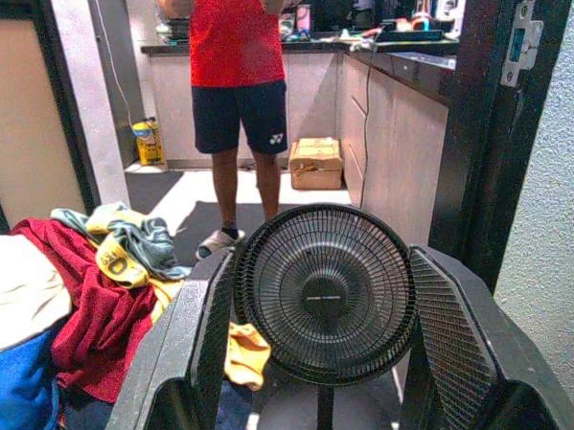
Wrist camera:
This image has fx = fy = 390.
The camera is separated from the surface at (324, 299) by 72.7 centimeters.
The depth of the surface at (556, 282) is 43.6 centimeters.
From the look of it, the surface at (520, 125) is 36.3 centimeters from the camera.
